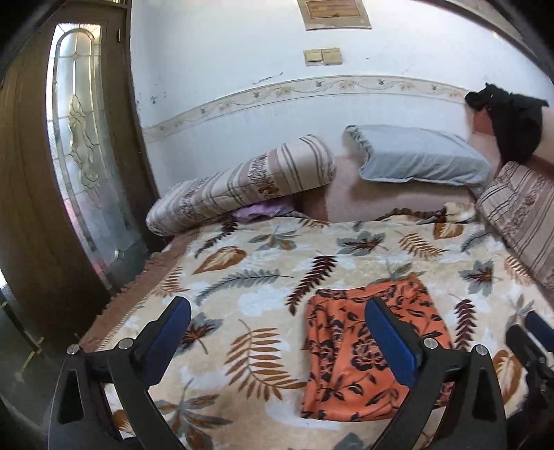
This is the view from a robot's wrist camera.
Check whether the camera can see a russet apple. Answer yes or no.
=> No.
Do you have the grey pillow in sight? Answer yes or no.
=> Yes.
Estimate how far from the lens the point at (351, 375) is. No need to be exact. Use a full sentence.
=> Relative to the camera, the point at (351, 375) sits at a depth of 225 millimeters.
In this picture, how far from the camera is the point at (403, 170)? No need to be exact. Use a full sentence.
=> The estimated depth of the point at (403, 170) from the camera is 581 millimeters.
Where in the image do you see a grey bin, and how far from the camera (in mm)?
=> I can't spot any grey bin.
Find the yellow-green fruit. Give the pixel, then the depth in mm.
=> This image doesn't seem to have a yellow-green fruit in it.
Where in the image do you see a striped bolster, and how far from the camera (in mm)?
=> (242, 183), 634 millimeters
